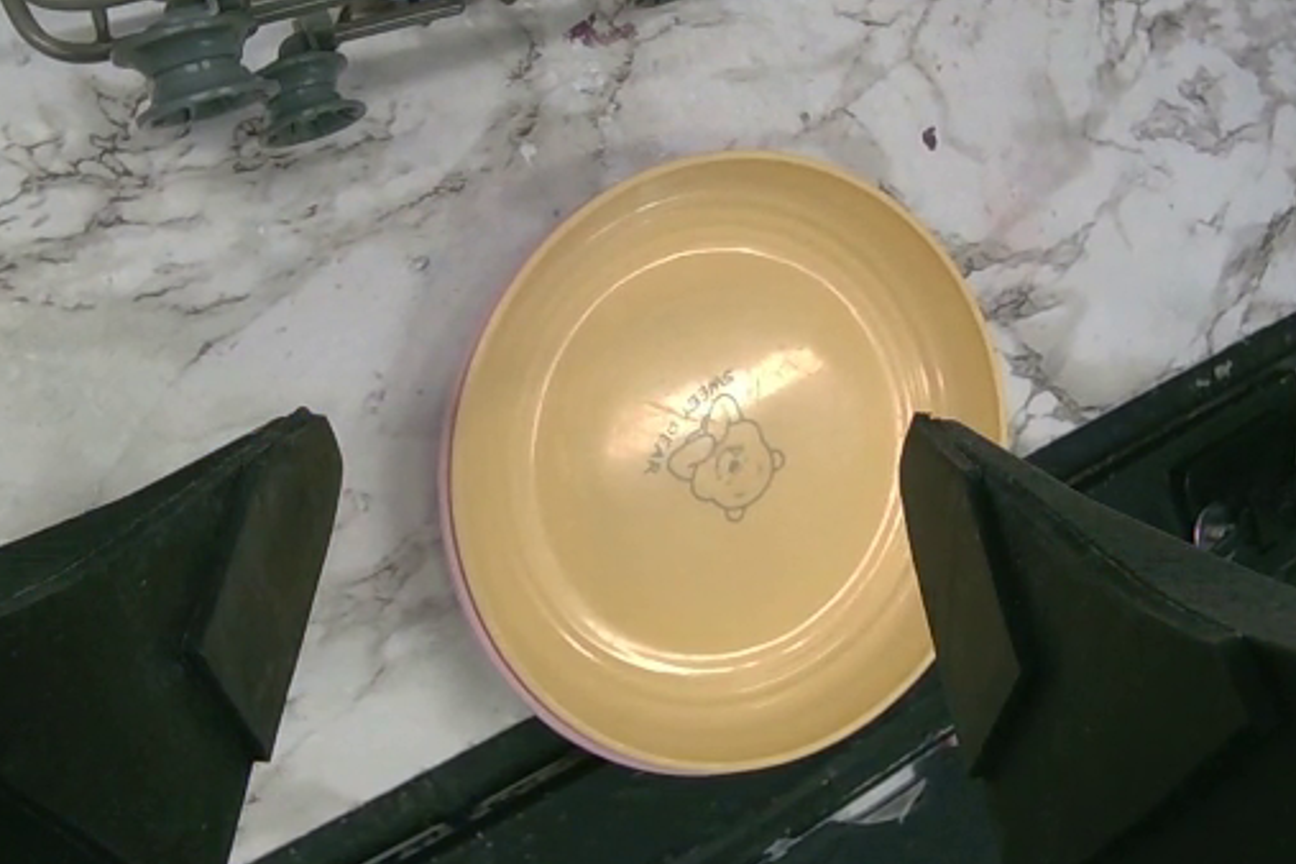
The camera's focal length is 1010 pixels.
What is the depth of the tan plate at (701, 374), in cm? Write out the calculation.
True span ≈ 19.6 cm
Opposite edges: (620, 754), (814, 164)
Span in pixels = √((814 - 620)² + (754 - 164)²) = 621 px
Depth = focal length · true span / span in pixels = 1010 · 19.6 / 621 = 31.9 cm
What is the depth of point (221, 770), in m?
0.11
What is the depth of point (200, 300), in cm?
28.6
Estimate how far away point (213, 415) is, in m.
0.29
